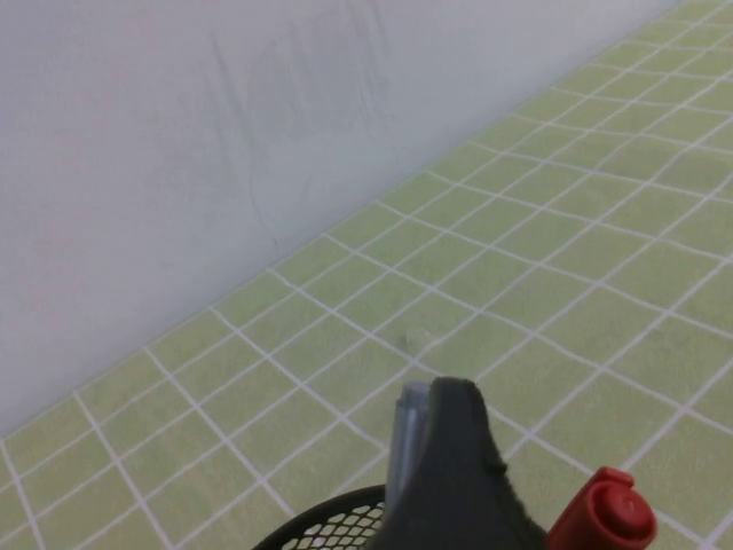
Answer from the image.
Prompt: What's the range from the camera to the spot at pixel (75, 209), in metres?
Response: 0.406 m

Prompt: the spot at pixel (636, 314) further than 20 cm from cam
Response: Yes

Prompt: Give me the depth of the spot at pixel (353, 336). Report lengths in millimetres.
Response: 387 mm

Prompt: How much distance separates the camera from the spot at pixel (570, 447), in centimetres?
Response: 28.4 cm

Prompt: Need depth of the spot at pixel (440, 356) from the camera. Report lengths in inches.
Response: 13.8 in

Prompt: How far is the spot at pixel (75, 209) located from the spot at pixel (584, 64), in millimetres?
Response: 420 mm

